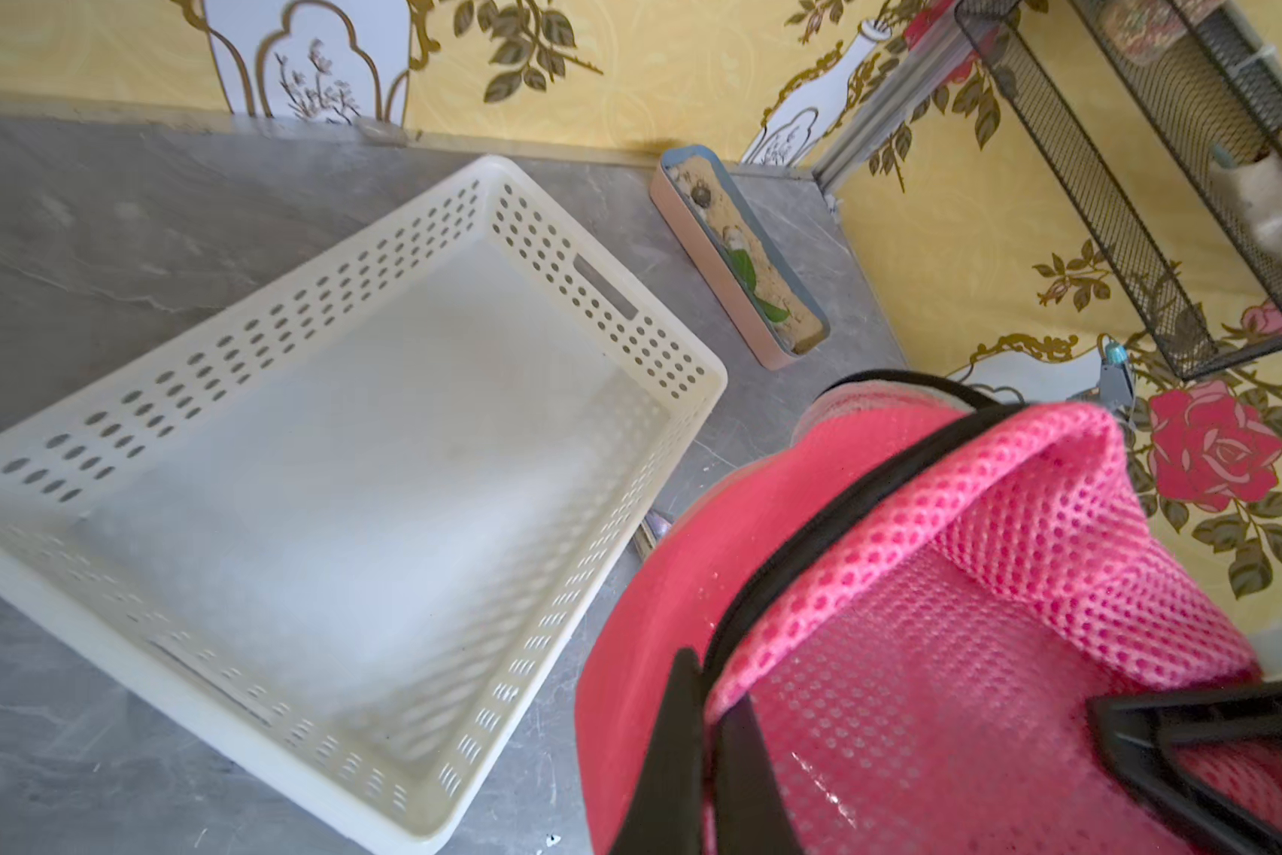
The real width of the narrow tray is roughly 93 millimeters.
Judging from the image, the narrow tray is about 266 millimeters long.
